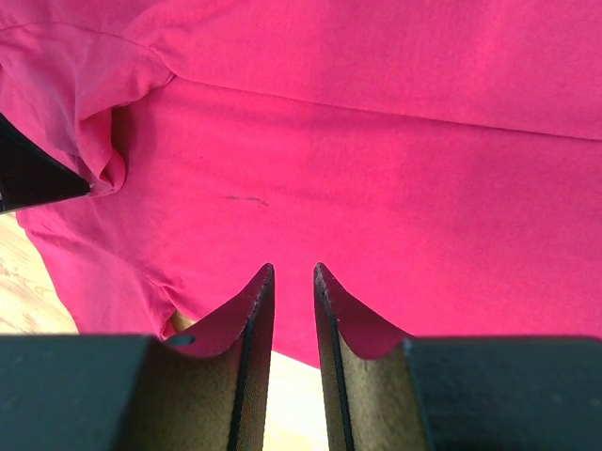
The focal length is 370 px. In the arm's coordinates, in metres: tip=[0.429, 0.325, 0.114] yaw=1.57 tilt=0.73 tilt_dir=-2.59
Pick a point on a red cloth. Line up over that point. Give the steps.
Red cloth: pixel (408, 145)
Where the gripper would land: (357, 222)
Gap right in the picture ~ 0.028 m
Gap up in the picture ~ 0.048 m
Picture right, in the arm's axes = (cos(yaw), sin(yaw)) = (cos(1.57), sin(1.57)) = (0.001, 1.000)
Picture up, in the arm's axes = (-sin(yaw), cos(yaw)) = (-1.000, 0.001)
Move = gap right * picture right + gap up * picture up = 0.028 * (0.001, 1.000) + 0.048 * (-1.000, 0.001) = (-0.048, 0.028) m
Goal = tip + move = (0.429, 0.325) + (-0.048, 0.028) = (0.381, 0.353) m
Length of the move = sqrt((-0.048)**2 + 0.028**2) = 0.056 m
Lined up before the move (within 0.02 m)? 0.056 >= 0.02, so no
